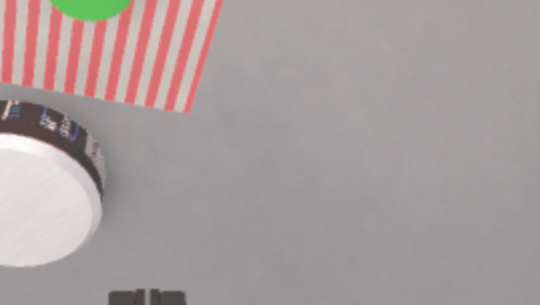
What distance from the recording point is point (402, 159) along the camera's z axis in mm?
297

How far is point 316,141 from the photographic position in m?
0.279

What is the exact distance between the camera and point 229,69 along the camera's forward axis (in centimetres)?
24.2

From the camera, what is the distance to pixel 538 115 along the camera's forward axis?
29.4 cm

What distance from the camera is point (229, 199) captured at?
0.968ft

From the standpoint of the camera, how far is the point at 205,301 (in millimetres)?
350

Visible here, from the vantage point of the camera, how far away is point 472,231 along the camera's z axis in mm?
344

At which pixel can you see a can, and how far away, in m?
(13, 183), 0.217 m
